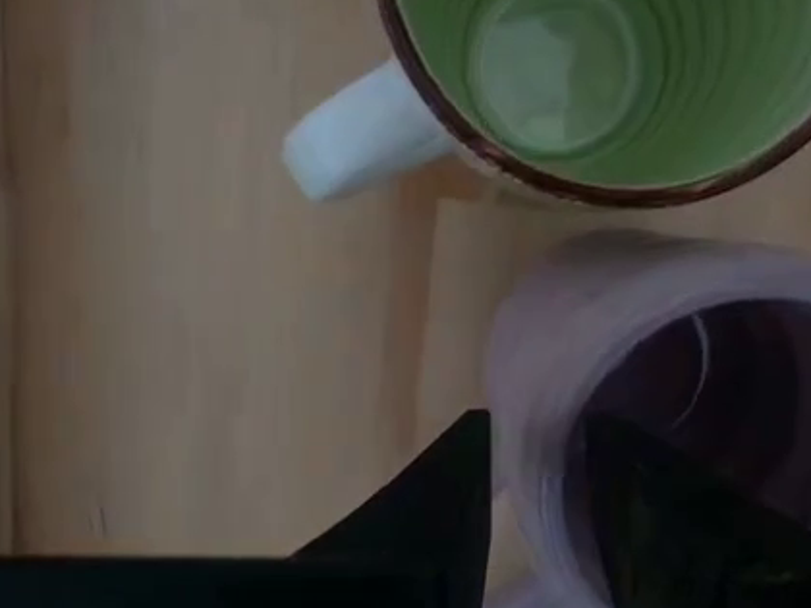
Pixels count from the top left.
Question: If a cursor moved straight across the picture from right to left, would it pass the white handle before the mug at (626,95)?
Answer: no

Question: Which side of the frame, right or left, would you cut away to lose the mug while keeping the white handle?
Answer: right

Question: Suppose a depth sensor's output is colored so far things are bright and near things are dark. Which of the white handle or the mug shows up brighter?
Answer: the mug

